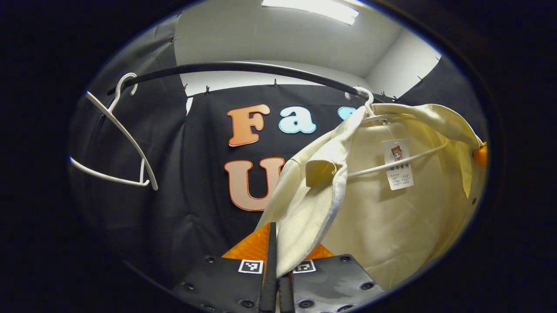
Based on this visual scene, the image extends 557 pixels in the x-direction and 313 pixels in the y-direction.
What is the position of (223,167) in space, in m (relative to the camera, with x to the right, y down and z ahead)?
(-0.311, 0.058, 0.736)

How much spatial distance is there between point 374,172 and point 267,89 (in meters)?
0.997

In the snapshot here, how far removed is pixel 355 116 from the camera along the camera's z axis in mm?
199

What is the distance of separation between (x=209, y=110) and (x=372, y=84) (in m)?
2.565

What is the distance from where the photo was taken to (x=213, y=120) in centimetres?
82.1

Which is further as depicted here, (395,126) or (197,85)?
(197,85)

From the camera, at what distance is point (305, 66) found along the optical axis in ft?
5.386

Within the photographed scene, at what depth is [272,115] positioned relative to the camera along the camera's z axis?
828 millimetres

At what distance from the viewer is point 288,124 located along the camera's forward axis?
2.623 ft

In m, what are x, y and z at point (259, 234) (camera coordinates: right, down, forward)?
(-0.016, 0.075, 0.102)

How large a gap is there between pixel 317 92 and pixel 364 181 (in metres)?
0.963

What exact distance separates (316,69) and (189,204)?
2.344 m

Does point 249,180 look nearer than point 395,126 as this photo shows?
No

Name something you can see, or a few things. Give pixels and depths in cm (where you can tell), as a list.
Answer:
- spare hanger (122,144)
- rail (244,68): 16.1 cm
- cream jacket (391,208)

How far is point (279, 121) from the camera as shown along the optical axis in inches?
31.98

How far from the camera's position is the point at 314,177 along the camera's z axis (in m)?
0.142

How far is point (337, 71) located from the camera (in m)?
1.756

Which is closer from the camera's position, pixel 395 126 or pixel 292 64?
pixel 395 126
